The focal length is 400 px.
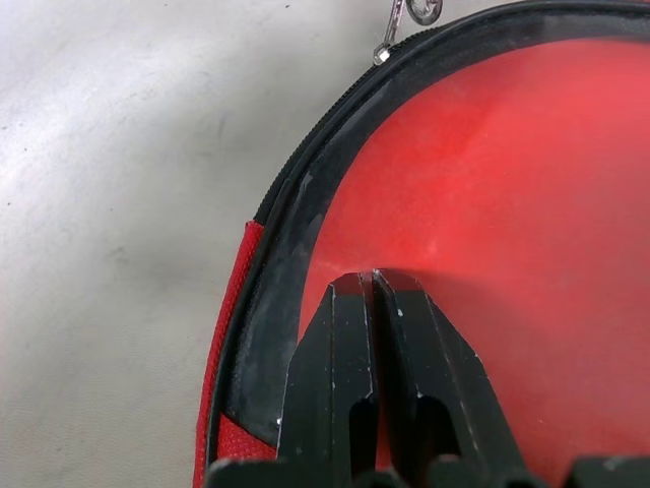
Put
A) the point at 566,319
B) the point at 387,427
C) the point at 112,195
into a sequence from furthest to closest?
the point at 112,195
the point at 566,319
the point at 387,427

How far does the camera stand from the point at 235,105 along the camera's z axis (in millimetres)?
147

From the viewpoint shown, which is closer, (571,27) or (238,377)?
(238,377)

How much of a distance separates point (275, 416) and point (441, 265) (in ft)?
0.182

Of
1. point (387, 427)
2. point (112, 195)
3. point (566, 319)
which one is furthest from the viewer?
point (112, 195)

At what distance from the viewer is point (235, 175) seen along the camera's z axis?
134 mm

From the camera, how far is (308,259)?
10.3cm

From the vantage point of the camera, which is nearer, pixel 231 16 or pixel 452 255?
pixel 452 255

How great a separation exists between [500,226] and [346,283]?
4.9 centimetres

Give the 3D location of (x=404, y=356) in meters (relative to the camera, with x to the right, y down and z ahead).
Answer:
(0.013, 0.019, 0.066)

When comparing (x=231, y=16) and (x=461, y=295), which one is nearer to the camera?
(x=461, y=295)

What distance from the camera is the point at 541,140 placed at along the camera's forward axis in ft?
0.374

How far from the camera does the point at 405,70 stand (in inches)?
4.73

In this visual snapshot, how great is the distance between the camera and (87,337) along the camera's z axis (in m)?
0.117

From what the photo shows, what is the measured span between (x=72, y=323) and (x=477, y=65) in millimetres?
146

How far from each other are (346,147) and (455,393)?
0.240 feet

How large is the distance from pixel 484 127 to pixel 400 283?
0.059m

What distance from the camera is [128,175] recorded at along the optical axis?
0.137 meters

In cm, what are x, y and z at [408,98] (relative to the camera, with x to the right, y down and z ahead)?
(2.6, -4.3, 11.9)

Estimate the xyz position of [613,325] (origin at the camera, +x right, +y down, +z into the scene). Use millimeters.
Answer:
(71, 21, 97)

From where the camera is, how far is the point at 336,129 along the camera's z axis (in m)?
0.113

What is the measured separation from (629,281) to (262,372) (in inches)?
3.73

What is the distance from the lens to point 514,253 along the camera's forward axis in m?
0.105
